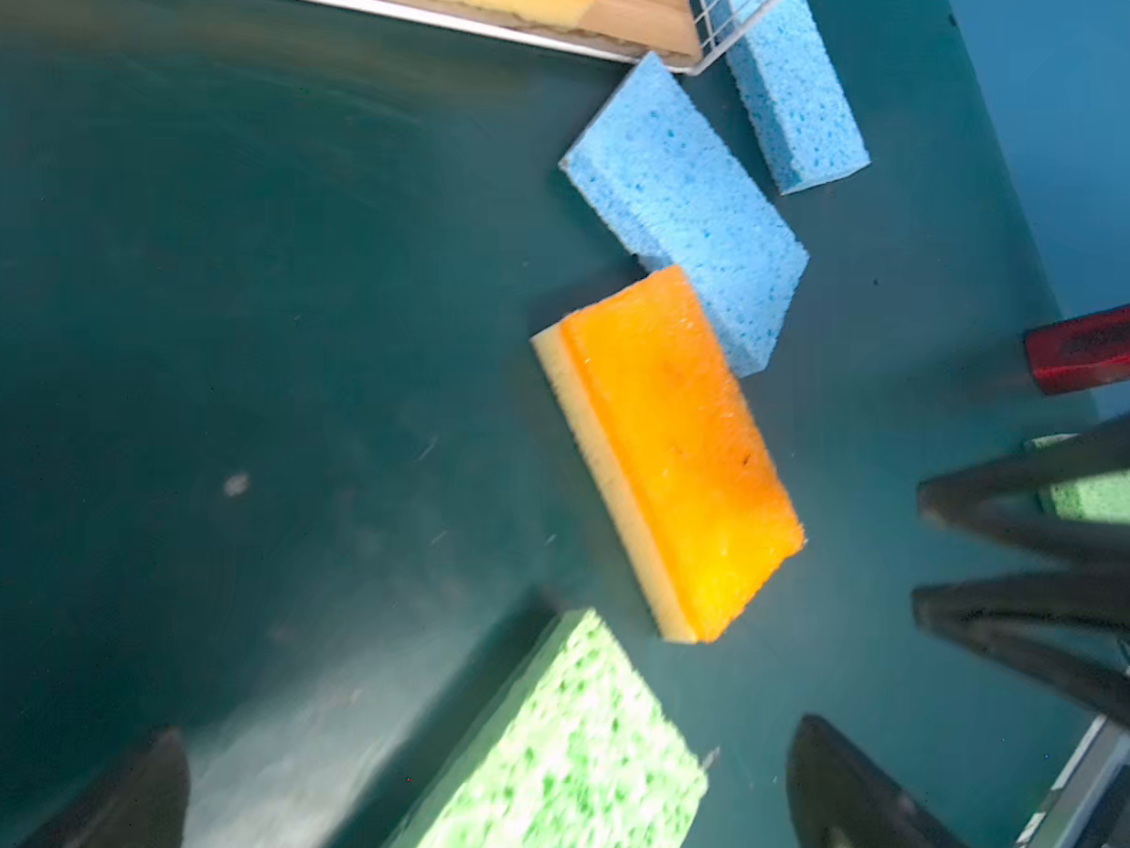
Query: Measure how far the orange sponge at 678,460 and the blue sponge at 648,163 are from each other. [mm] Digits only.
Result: 114
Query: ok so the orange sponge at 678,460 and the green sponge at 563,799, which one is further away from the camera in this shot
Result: orange sponge
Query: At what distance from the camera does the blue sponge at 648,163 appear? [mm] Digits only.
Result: 250
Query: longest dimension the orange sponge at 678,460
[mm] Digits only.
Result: 113
